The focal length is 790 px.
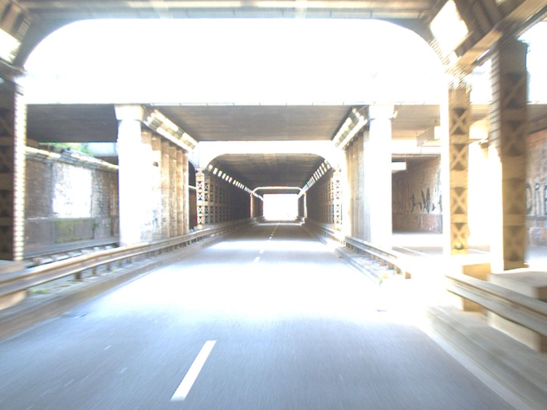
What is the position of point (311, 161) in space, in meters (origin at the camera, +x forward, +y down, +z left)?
(51.15, -2.70, -2.50)

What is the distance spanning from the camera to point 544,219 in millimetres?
27067

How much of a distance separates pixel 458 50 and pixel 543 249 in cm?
1611

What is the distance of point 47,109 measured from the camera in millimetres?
25521

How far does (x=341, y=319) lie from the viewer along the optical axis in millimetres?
11936

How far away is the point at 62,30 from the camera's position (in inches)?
542

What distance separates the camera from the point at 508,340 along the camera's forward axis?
8611 mm

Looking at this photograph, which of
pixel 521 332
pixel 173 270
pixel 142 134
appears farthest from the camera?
pixel 142 134

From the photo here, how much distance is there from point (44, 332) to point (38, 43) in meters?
5.24

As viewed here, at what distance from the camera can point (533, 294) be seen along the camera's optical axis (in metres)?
8.08

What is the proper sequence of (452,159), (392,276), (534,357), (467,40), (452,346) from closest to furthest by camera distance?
(534,357), (452,346), (467,40), (452,159), (392,276)

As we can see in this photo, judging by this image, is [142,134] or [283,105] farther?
[142,134]

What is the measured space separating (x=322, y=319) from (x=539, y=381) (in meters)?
5.71

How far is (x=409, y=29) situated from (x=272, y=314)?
17.5ft

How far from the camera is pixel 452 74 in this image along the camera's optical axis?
1354cm

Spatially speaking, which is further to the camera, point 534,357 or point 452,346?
point 452,346

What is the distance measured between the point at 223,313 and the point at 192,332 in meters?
1.87

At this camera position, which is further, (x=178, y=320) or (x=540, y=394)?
(x=178, y=320)

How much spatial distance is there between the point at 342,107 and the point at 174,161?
985 cm

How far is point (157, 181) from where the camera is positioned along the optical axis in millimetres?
28365

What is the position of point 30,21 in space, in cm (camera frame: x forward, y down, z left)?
(1348, -296, 409)

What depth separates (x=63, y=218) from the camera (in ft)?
127

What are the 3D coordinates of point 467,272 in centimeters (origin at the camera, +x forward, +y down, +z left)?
(1108, 91, -276)
